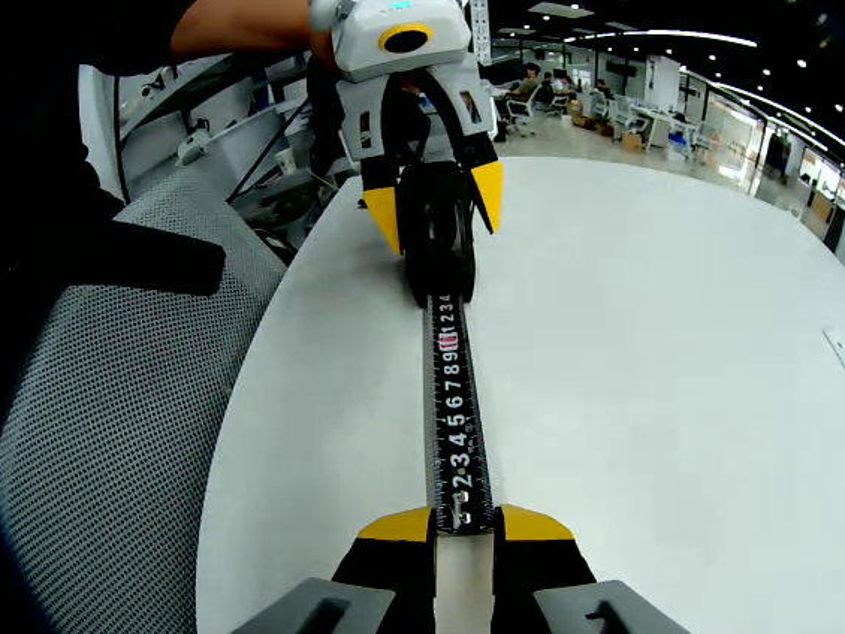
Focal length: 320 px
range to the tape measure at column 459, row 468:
12.9cm
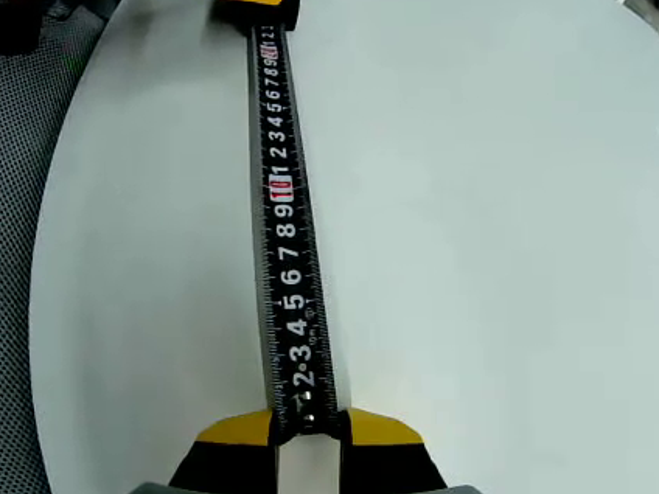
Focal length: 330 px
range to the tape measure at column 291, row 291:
12.3cm
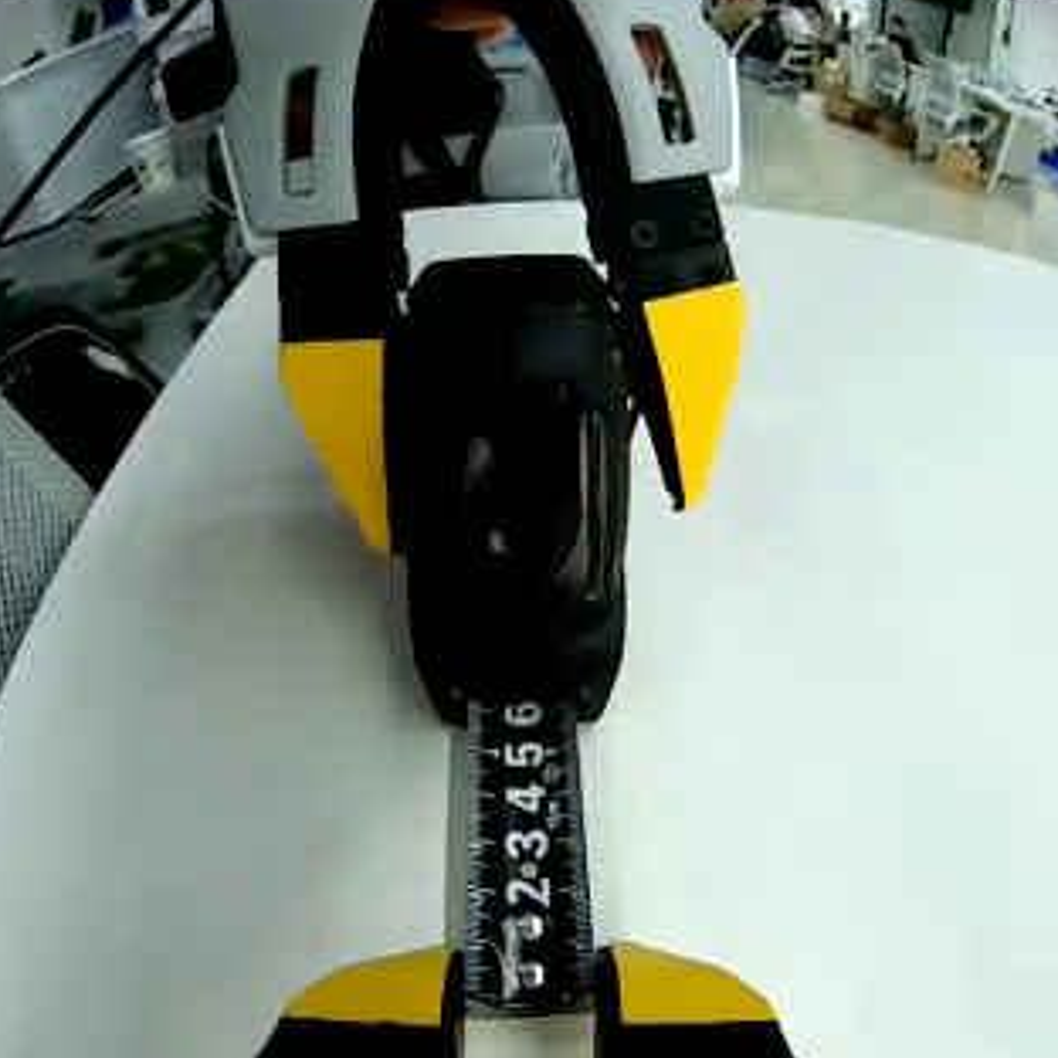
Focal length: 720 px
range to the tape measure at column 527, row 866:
12.9cm
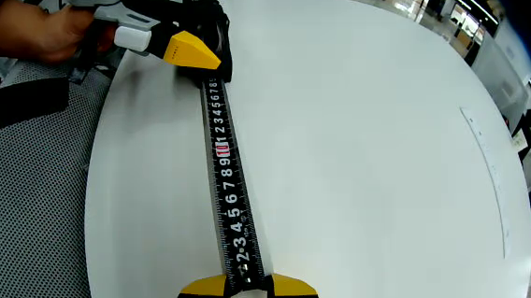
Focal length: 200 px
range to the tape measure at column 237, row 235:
11.6cm
